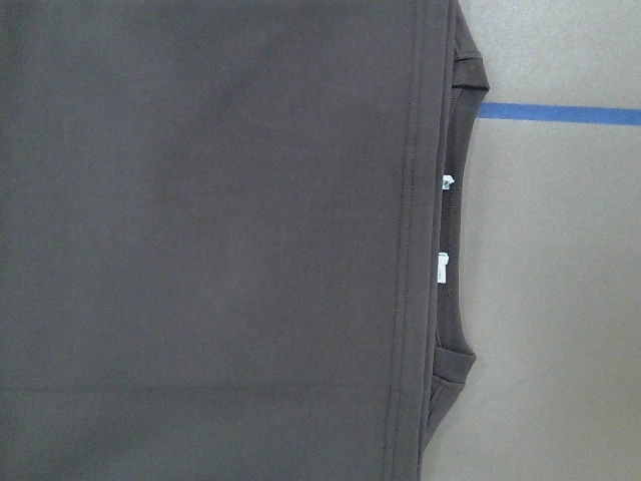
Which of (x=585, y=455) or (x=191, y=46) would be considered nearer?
(x=585, y=455)

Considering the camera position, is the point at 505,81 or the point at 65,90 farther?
the point at 65,90

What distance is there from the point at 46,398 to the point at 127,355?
0.218 feet

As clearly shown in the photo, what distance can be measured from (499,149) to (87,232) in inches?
10.99

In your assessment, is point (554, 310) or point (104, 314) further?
point (104, 314)

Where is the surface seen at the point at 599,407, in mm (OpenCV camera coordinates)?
(168, 102, 279)

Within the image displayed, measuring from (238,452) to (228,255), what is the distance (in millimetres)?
128

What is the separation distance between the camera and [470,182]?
0.291 meters

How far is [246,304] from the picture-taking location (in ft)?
0.997

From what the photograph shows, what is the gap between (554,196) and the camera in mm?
285

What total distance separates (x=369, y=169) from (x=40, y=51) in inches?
9.76

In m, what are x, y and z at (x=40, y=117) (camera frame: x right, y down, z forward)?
(-0.198, -0.085, 0.325)

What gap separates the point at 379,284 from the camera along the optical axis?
0.293 m

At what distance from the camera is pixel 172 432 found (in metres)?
0.306

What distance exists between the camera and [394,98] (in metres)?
0.294

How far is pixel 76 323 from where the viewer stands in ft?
1.042

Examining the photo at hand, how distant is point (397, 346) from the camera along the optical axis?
0.289 meters

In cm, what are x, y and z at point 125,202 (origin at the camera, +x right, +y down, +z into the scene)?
(-13.4, -2.5, 31.7)

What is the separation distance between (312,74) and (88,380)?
25.4 centimetres

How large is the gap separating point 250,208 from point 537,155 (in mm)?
184

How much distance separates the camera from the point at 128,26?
32.0cm
